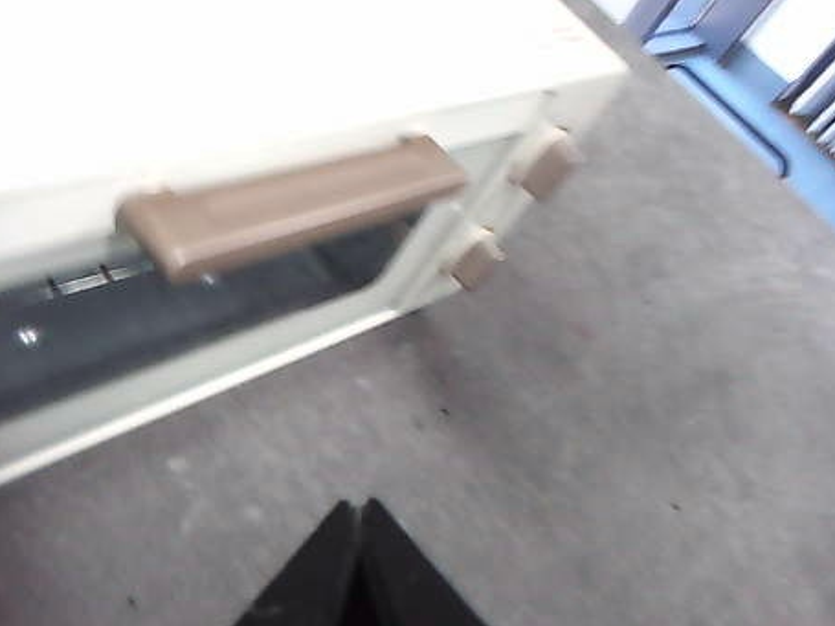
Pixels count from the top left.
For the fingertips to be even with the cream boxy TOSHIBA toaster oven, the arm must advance 12.9 cm.
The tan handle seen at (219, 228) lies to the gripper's left.
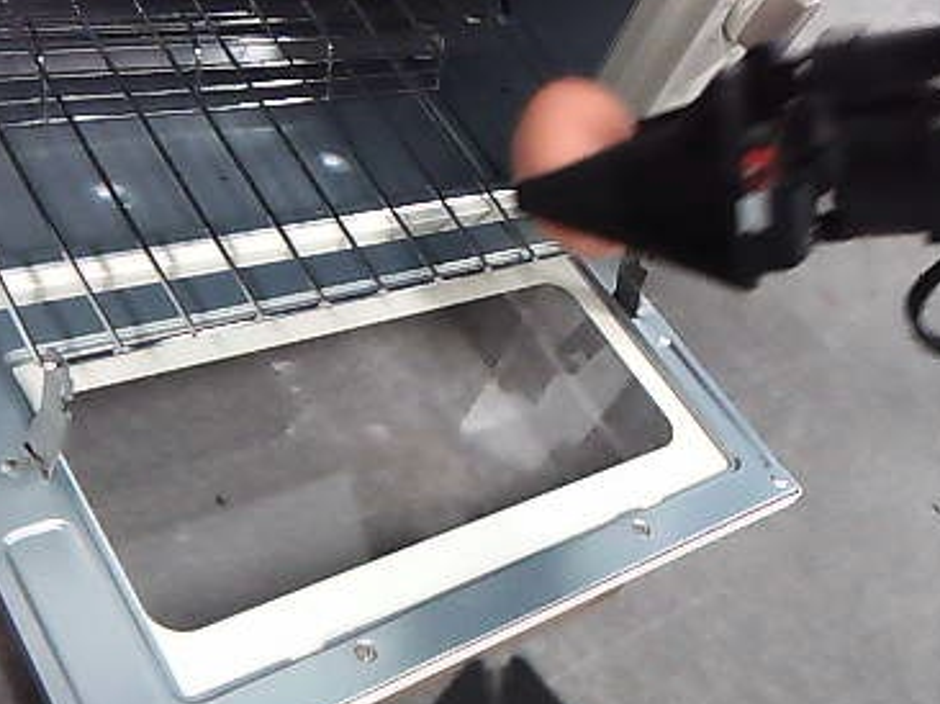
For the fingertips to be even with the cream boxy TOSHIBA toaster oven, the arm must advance 39.8 cm.
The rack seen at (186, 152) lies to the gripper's left.
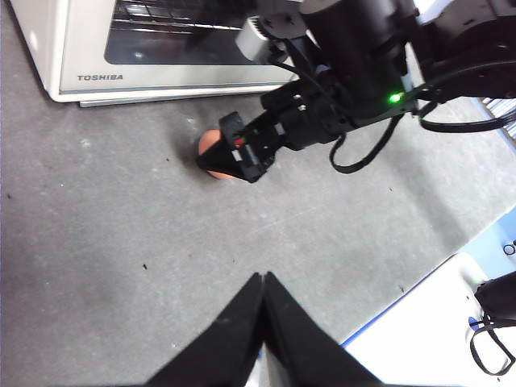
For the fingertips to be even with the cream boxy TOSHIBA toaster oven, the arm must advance 23.0 cm.
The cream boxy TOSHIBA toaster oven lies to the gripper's left.
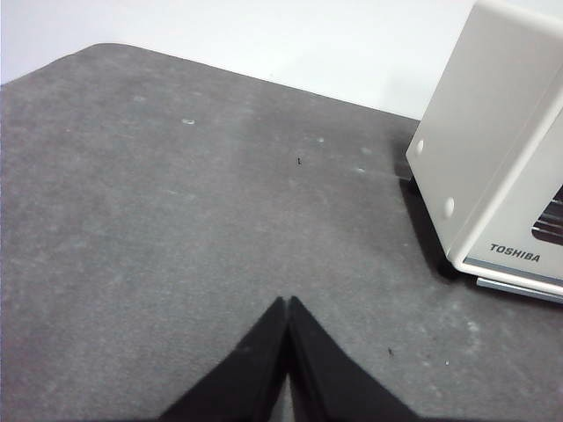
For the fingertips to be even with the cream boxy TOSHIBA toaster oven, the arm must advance 19.9 cm.
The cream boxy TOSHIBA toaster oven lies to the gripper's right.
